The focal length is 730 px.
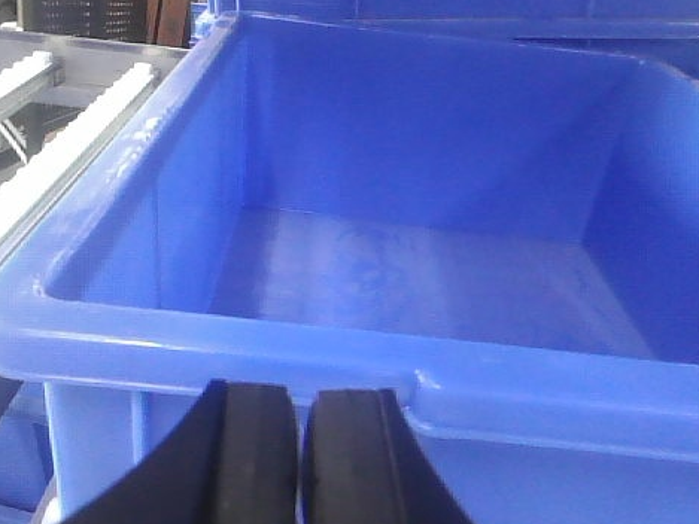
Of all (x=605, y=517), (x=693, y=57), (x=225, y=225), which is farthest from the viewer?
(x=693, y=57)

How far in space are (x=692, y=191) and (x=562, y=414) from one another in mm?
371

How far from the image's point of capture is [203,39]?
49.5 centimetres

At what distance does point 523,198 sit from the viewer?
0.659m

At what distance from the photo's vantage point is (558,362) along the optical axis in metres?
0.197

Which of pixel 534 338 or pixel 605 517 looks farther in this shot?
pixel 534 338

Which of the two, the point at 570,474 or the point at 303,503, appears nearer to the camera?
the point at 303,503

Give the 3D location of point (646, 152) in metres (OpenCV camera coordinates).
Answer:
(0.222, -0.083, 0.576)

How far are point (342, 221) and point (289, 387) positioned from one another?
1.559ft

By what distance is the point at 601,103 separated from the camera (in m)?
0.620

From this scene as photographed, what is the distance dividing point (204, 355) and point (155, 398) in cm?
2.4

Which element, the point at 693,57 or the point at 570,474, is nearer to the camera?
the point at 570,474

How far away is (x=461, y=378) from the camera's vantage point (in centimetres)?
18.5

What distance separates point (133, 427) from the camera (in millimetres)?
201

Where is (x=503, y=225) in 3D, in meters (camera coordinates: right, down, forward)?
(0.137, -0.033, 0.670)

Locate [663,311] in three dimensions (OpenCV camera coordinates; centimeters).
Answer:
(21.2, 3.4, 52.1)

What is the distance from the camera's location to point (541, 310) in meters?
0.564

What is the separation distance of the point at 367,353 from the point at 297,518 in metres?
0.102

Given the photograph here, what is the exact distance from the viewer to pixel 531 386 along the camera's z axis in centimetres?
18.6

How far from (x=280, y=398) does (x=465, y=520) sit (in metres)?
0.036

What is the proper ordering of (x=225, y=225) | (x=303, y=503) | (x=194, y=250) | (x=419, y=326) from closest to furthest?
(x=303, y=503), (x=194, y=250), (x=419, y=326), (x=225, y=225)

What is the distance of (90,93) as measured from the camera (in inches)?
50.07

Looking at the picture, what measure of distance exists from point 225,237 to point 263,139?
106 mm
